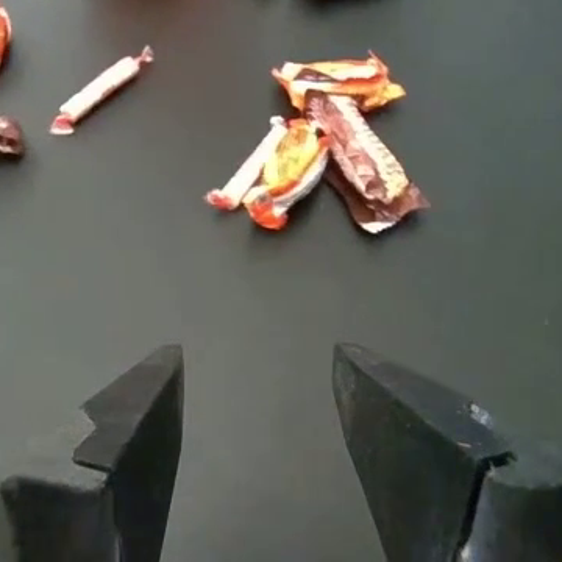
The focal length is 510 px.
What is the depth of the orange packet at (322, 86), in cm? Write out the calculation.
Physical size ≈ 6.9 cm
Opposite edges: (285, 91), (389, 78)
Size in the image = sqrt((389 - 285)^2 + (91 - 78)^2) = 105 px
Depth = focal length * physical size / size in the image = 510 * 6.9 / 105 = 33.5 cm
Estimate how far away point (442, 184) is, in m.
0.293
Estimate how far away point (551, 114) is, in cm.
31.9
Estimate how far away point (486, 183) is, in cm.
29.2
